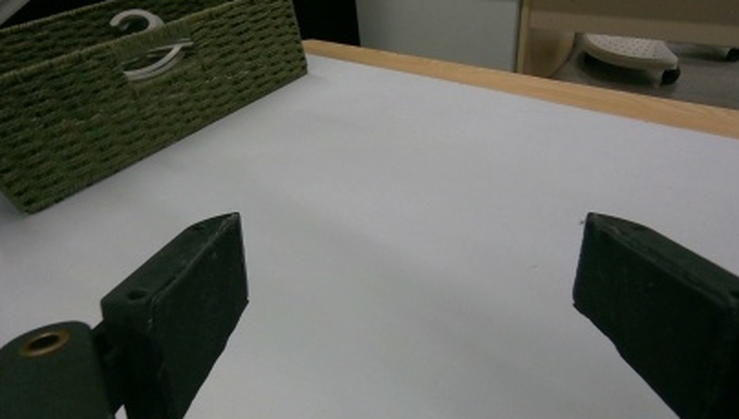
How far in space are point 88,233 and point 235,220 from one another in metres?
0.352

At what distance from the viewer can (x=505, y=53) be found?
1452mm

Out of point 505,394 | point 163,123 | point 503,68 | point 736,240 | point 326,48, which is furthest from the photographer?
point 503,68

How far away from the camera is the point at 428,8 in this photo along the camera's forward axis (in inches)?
59.33

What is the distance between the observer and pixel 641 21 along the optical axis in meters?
1.168

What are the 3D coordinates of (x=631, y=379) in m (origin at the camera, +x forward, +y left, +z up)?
(0.199, -0.134, -0.087)

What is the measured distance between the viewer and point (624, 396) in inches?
7.64

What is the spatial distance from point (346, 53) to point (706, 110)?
0.474 m

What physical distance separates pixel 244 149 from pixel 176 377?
1.293 ft

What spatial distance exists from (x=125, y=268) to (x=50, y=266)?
2.90 inches

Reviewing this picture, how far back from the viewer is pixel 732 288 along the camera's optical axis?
0.063 meters

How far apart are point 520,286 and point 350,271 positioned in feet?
0.375

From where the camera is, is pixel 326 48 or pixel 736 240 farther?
pixel 326 48

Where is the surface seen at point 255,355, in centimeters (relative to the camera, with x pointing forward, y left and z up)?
(24.4, 7.0, -8.9)

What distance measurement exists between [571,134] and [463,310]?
22.3cm

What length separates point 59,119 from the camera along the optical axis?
1.255 feet

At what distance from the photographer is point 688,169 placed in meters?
0.311

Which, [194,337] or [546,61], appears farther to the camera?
[546,61]

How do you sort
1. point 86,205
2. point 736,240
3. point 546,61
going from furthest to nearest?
point 546,61
point 86,205
point 736,240

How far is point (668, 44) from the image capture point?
1.675 meters

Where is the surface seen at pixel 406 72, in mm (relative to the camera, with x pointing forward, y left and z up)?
(552, -53, 191)

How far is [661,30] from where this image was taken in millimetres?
1154
